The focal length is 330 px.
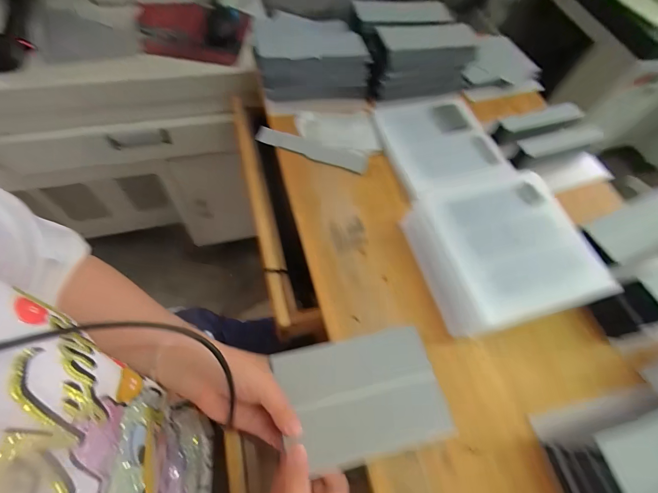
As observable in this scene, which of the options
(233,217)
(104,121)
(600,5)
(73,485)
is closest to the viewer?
(73,485)

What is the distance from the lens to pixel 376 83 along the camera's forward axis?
1.654 feet

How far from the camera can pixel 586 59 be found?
3.581 feet

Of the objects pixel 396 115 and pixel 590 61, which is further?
pixel 590 61

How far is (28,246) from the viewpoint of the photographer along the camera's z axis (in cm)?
28.1

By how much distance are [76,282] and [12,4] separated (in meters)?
0.577

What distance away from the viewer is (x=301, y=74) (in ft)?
1.563

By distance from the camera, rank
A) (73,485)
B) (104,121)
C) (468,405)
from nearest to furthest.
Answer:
(73,485), (468,405), (104,121)

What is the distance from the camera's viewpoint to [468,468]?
30.6cm

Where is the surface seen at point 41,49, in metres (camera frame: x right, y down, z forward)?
(-0.510, -0.349, 0.578)

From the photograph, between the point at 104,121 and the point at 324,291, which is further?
the point at 104,121

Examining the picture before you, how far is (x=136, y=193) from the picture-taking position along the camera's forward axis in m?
0.994

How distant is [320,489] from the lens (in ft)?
0.972

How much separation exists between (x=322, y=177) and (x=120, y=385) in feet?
1.062

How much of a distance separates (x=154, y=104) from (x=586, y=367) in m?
0.781

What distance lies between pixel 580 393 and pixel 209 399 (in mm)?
390

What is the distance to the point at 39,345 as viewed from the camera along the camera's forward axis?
20.1cm

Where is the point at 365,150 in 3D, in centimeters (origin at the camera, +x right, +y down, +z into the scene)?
(5.3, -13.9, 47.2)

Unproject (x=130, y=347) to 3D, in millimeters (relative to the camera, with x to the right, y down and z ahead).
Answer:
(-180, 92, 295)

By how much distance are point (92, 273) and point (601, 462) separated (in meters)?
0.492

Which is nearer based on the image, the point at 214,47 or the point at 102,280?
the point at 102,280

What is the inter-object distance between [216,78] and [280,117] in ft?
0.769

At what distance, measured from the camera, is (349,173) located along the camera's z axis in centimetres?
45.6
